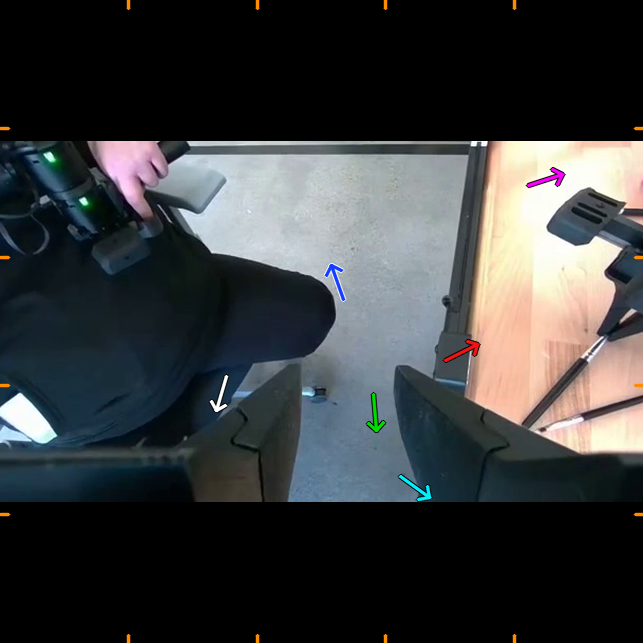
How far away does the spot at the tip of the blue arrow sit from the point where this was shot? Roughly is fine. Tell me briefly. I'd estimate 1450 mm.
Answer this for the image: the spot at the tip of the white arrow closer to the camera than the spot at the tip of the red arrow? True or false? false
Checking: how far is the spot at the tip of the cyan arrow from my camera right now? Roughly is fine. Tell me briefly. The spot at the tip of the cyan arrow sits about 82 mm away.
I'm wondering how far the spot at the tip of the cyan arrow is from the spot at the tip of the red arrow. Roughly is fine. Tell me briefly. Roughly 281 mm.
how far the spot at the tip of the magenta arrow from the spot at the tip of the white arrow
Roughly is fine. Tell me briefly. Roughly 559 mm in a straight line.
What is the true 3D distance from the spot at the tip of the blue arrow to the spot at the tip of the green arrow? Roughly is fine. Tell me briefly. About 695 mm, straight-line.
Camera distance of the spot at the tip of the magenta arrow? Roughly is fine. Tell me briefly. Roughly 397 mm.
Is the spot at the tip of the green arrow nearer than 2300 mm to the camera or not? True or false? true
